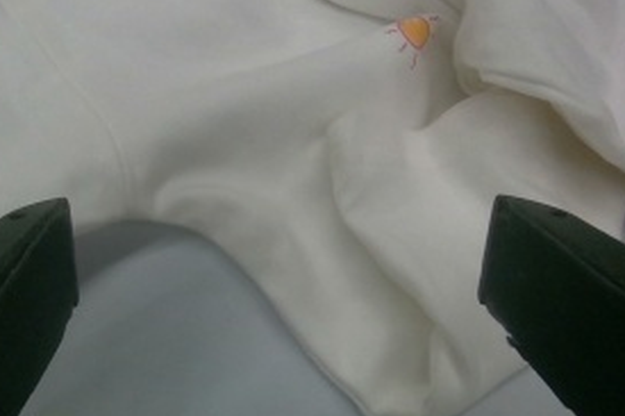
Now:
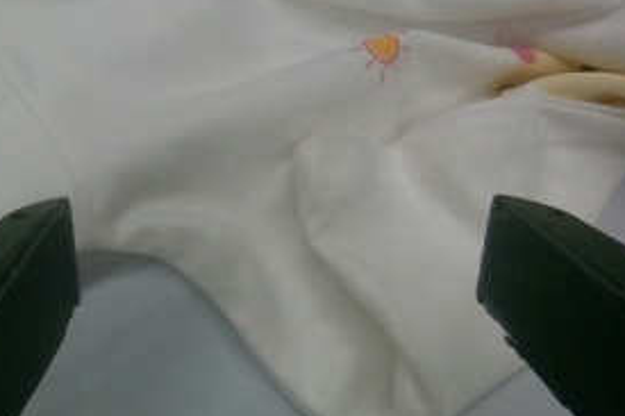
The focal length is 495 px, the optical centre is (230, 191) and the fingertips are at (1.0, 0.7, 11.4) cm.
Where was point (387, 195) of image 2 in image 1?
[418, 177]
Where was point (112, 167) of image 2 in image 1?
[151, 139]
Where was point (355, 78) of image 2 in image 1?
[389, 61]
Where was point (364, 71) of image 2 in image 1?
[398, 54]
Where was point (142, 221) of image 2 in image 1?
[180, 193]
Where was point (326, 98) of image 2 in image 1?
[359, 79]
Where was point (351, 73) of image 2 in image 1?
[384, 56]
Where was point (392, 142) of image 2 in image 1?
[422, 127]
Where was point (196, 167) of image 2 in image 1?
[233, 142]
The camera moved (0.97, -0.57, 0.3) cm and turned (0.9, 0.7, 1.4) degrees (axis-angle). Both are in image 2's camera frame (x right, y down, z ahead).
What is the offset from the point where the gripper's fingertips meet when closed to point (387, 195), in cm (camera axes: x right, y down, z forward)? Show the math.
In image 1: (418, 177)
Lens distortion: small
Without the rotation = (418, 177) rotated by (-0.9, -0.7, -1.4) degrees = (411, 180)
Shift in x = 411 - 387 = 24 px
Pixels from centre = 411 - 230 = 181 px
Depth = (focal length × move right - pixels from centre × move ahead) / shift = (495 × 0.97 - 181 × 0.3) / 24 = (480.15 - 54.3) / 24 = 425.85 / 24 = 17.7 cm
Right of the camera = (x - centre x) × depth / focal length = (387 - 230) × 17.7 / 495 = 5.6 cm
Down from the camera = (y - centre y) × depth / focal length = (195 - 191) × 17.7 / 495 = 0.1 cm
From the fingertips = (right, down, depth) - fingertips = (5.6, 0.1, 17.7) - (1.0, 0.7, 11.4) = (4.6, -0.6, 6.3) cm
Between the fingers? no
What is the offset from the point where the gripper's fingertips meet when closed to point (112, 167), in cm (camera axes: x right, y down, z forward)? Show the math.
In image 1: (151, 139)
Lens distortion: small
Without the rotation = (151, 139) rotated by (-0.9, -0.7, -1.4) degrees = (144, 149)
Shift in x = 144 - 112 = 32 px
Pixels from centre = 144 - 230 = -86 px
Depth = (focal length × move right - pixels from centre × move ahead) / shift = (495 × 0.97 - (-86) × 0.3) / 32 = (480.15 - (-25.8)) / 32 = 505.95 / 32 = 15.8 cm
Right of the camera = (x - centre x) × depth / focal length = (112 - 230) × 15.8 / 495 = -3.8 cm
Down from the camera = (y - centre y) × depth / focal length = (167 - 191) × 15.8 / 495 = -0.8 cm
From the fingertips = (right, down, depth) - fingertips = (-3.8, -0.8, 15.8) - (1.0, 0.7, 11.4) = (-4.8, -1.5, 4.4) cm
Between the fingers? no
